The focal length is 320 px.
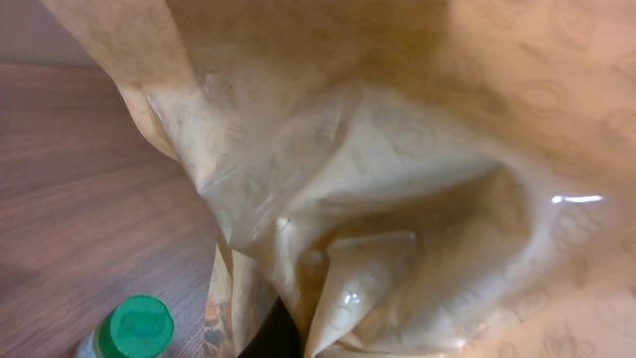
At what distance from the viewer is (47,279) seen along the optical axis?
0.36m

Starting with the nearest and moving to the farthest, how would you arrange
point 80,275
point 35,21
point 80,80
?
1. point 80,275
2. point 35,21
3. point 80,80

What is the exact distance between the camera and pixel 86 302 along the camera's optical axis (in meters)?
0.37

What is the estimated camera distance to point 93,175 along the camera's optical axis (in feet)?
1.60

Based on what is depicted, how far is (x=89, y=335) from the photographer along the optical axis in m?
0.35

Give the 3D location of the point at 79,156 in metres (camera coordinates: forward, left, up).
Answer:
(0.487, 0.365, 0.035)

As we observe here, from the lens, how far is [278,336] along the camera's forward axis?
6.2 cm

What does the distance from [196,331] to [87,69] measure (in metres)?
0.54

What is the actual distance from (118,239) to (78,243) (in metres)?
0.05

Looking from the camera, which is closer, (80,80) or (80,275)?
(80,275)

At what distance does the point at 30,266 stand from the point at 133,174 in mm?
217

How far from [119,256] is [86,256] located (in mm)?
40

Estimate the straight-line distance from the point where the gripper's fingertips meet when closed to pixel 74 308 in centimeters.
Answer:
39.8

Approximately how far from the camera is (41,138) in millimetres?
459

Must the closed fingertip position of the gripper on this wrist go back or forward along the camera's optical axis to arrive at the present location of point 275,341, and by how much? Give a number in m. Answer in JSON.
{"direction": "back", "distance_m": 0.035}

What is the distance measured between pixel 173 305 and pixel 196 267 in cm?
7.9

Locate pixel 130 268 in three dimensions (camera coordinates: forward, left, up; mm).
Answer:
(437, 256, -122)

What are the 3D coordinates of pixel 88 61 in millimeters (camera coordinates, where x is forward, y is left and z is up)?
(640, 461, 238)

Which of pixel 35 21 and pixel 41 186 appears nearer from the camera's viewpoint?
pixel 41 186

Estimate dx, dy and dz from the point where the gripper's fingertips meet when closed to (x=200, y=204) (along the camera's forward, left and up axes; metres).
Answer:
(0.526, 0.227, -0.014)

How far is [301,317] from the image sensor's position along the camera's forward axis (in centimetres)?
6.9

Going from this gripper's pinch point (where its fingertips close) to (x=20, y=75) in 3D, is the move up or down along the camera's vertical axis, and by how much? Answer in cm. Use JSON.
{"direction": "up", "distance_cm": 19.8}

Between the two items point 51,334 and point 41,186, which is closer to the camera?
point 51,334

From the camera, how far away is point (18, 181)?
40.1cm

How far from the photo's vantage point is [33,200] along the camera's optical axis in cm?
40.0

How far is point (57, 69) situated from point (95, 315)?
0.45m

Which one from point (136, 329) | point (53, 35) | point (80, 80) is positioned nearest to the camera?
point (136, 329)
